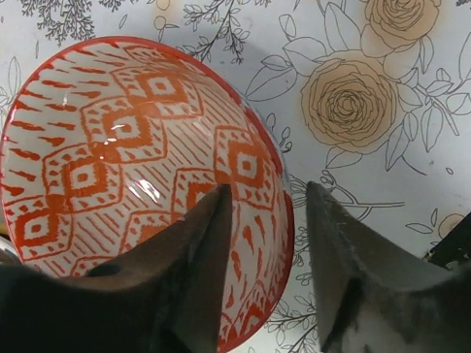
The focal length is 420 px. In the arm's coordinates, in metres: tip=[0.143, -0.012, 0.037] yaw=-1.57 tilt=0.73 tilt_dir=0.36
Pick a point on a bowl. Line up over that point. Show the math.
Bowl: at (134, 130)
Where the gripper would land: (274, 188)
Gap right in the image ≈ -0.068 m
Gap up in the image ≈ 0.017 m
Image right, in the arm's axes = (cos(yaw), sin(yaw)) = (cos(-1.57), sin(-1.57)) = (0.001, -1.000)
Image up, in the arm's axes = (-sin(yaw), cos(yaw)) = (1.000, 0.001)
Move = gap right × image right + gap up × image up = -0.068 × (0.001, -1.000) + 0.017 × (1.000, 0.001) = (0.017, 0.068) m
Target = tip + move = (0.143, -0.012) + (0.017, 0.068) = (0.160, 0.056) m
Length of the move = √(0.017² + 0.068²) = 0.070 m
Lined up before the move (within 0.02 m)? 0.070 ≥ 0.02, so no
